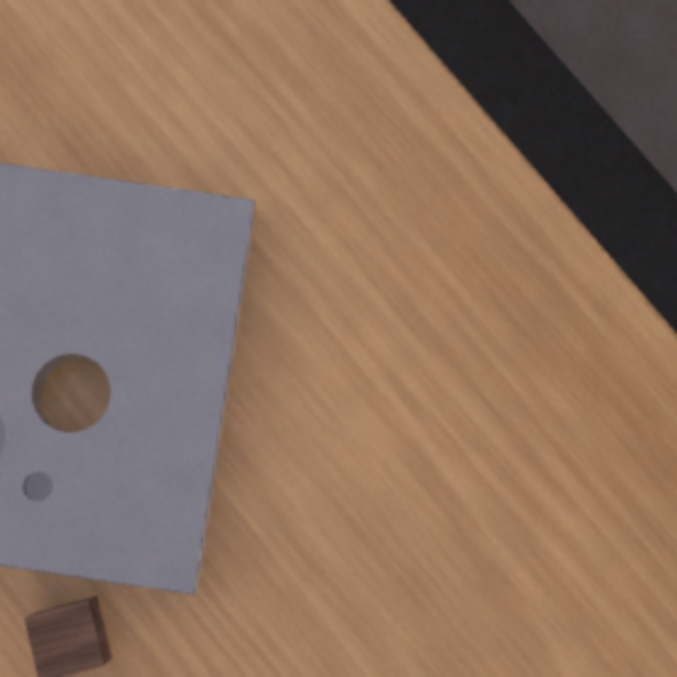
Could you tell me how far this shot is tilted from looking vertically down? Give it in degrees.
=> About 8°
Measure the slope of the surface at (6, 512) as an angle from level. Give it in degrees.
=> About 0°
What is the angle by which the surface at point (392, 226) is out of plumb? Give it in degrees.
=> About 90°
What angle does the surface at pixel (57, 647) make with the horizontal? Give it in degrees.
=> About 0°
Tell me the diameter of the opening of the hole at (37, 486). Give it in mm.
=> About 10 mm
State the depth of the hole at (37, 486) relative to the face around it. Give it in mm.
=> About 4 mm
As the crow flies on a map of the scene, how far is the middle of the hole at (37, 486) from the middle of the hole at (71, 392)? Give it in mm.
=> About 34 mm
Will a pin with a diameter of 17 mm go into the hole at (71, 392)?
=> Yes
